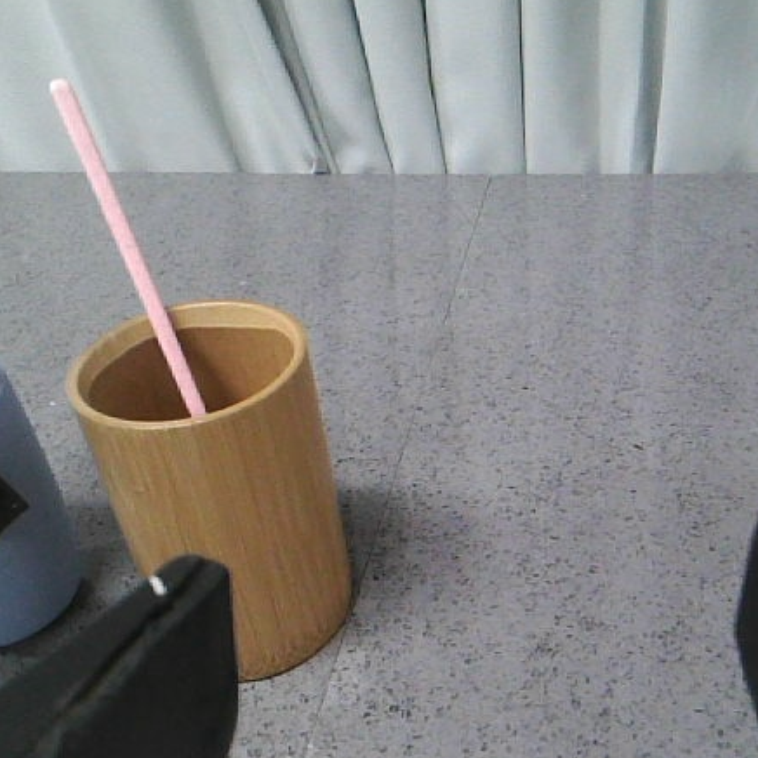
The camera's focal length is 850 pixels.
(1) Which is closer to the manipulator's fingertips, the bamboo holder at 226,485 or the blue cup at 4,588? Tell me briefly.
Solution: That's the bamboo holder.
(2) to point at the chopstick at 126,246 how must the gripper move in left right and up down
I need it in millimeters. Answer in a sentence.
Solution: The move is 129 millimetres to the left and 5 millimetres up.
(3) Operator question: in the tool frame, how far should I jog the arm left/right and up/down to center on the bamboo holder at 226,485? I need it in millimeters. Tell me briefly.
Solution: Move 84 millimetres to the left and 65 millimetres down.
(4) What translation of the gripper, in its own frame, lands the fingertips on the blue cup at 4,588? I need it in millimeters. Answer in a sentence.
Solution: Go 184 millimetres to the left, 126 millimetres down and 189 millimetres forward.
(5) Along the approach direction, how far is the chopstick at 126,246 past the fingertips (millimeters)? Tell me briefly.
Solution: Approx. 215 millimetres.
